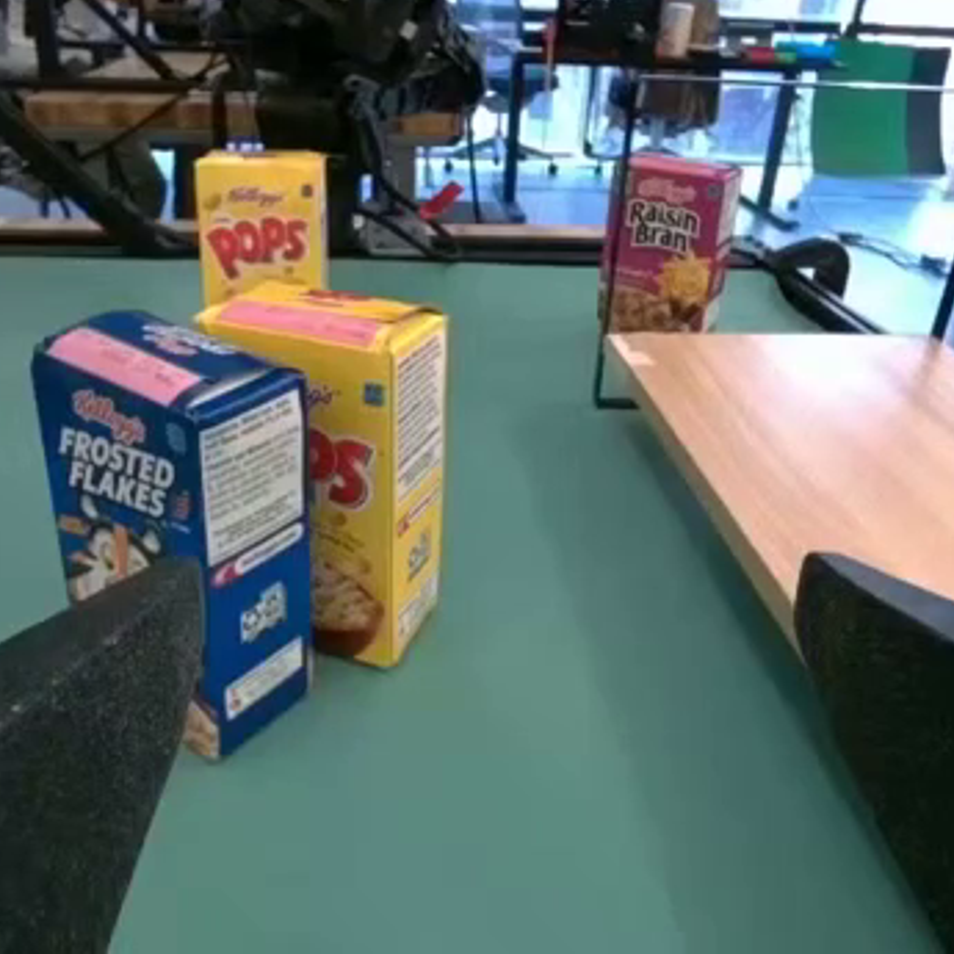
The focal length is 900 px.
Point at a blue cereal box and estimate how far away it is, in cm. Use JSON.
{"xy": [175, 418], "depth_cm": 23.4}
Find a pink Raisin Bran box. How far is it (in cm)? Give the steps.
Pixel: (673, 211)
Edge pixels: (605, 237), (725, 256)
Apparent size = sqrt((725 - 605)^2 + (256 - 237)^2) = 121 px
Physical size ≈ 8.0 cm
Depth = focal length * physical size / apparent size = 900 * 8.0 / 121 = 59.5 cm
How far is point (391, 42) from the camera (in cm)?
51.5
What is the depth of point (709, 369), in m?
0.469
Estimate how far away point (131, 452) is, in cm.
24.9
